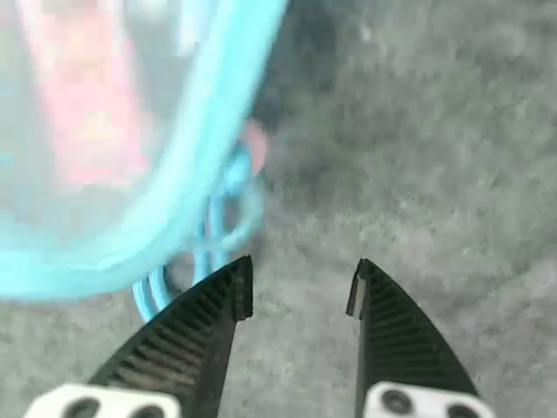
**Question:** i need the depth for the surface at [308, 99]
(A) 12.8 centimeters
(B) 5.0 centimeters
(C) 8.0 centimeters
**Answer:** (A) 12.8 centimeters

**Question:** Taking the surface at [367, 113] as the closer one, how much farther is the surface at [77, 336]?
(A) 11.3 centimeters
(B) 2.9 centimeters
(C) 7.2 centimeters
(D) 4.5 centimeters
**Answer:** (D) 4.5 centimeters

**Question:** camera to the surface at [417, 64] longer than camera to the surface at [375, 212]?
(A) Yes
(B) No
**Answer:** (B) No

